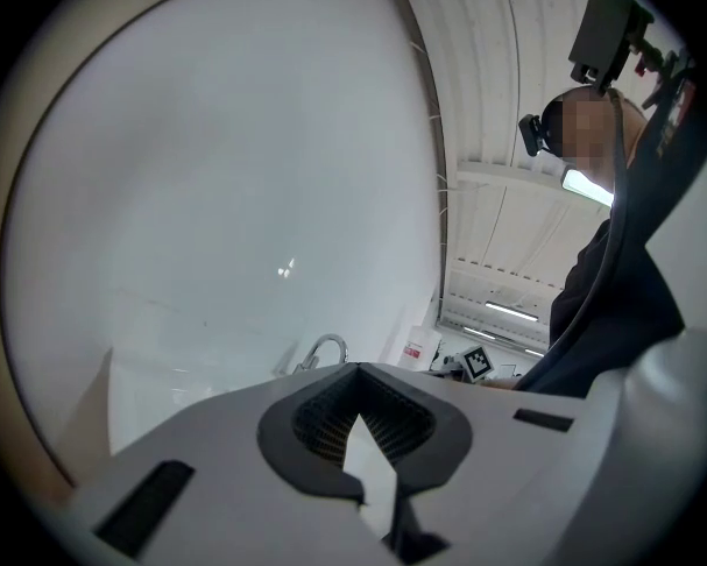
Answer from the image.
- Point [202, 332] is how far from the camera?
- 331 millimeters.
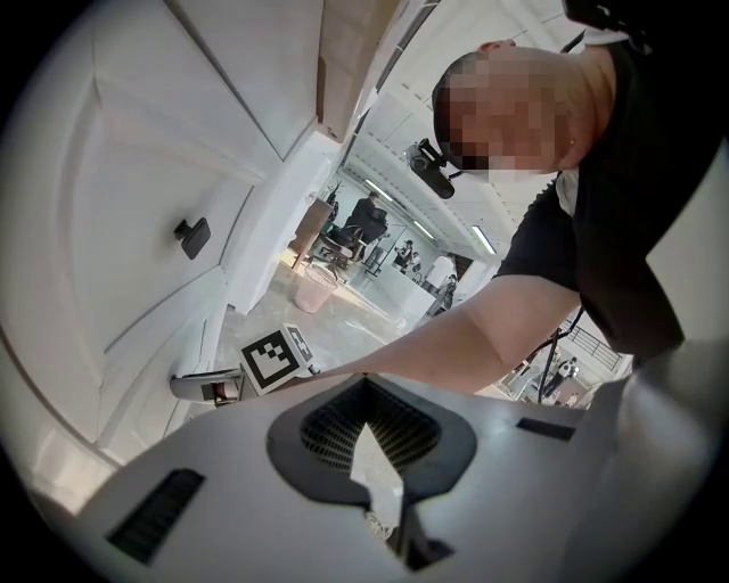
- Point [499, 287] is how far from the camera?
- 185 millimeters.
